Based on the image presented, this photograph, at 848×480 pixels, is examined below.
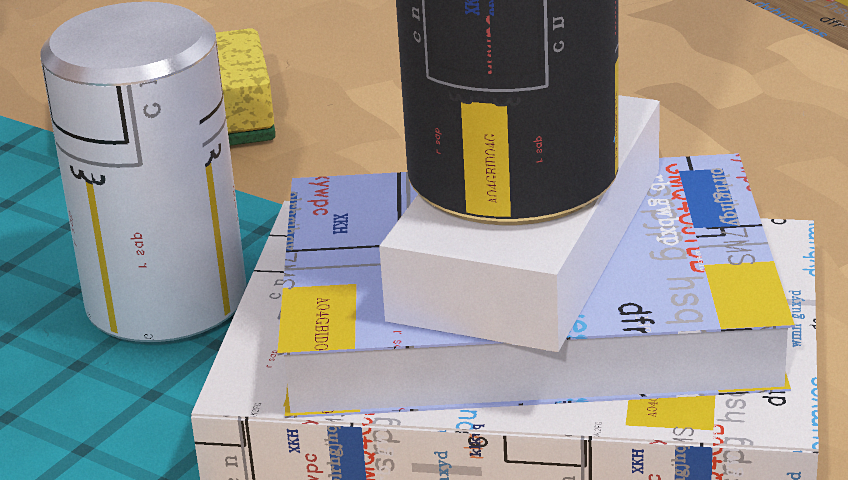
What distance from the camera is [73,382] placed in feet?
2.406

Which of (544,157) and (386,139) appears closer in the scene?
(544,157)

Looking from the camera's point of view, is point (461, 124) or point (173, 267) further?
point (173, 267)

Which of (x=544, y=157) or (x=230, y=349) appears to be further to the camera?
(x=230, y=349)

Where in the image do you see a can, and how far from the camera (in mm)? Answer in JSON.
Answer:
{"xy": [146, 170], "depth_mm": 706}

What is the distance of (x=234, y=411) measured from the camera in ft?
2.163

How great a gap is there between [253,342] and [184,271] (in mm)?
55

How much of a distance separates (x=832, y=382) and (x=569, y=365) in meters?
0.122

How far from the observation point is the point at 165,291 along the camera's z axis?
2.411ft

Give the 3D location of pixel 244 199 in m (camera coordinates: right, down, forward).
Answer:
(-0.080, -0.018, 0.846)

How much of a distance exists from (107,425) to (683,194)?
0.763 feet

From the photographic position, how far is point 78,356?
29.46 inches

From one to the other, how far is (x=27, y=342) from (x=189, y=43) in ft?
0.478

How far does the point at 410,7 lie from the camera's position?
61.3 centimetres

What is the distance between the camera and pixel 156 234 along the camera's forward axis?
28.39 inches

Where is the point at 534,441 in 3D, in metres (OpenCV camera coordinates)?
(0.037, 0.068, 0.640)

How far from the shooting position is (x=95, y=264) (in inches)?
28.97

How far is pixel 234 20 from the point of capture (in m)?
1.012
